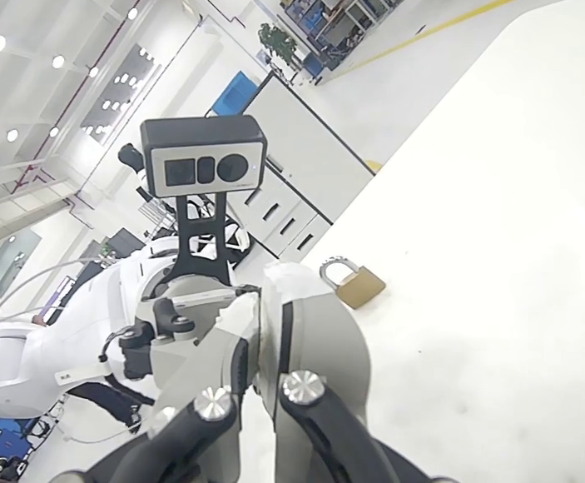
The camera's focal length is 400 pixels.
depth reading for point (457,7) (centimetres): 380
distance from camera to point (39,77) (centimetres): 528
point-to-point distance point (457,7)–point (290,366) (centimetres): 447
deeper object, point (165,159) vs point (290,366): point (165,159)
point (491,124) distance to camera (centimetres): 46
